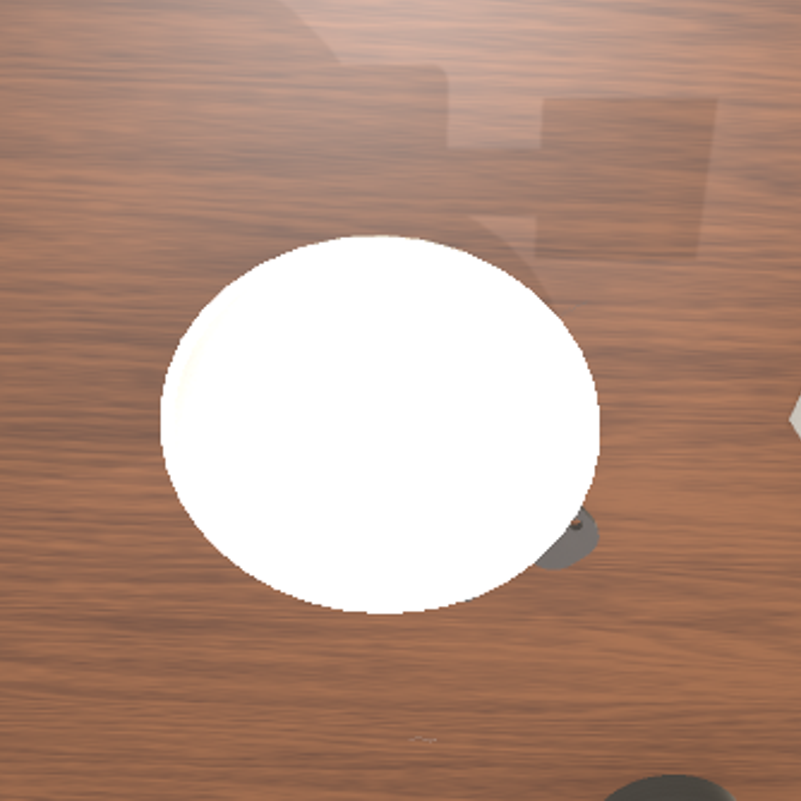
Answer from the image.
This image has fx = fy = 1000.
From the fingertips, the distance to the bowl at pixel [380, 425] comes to 17 cm.
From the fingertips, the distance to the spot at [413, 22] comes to 16 cm.
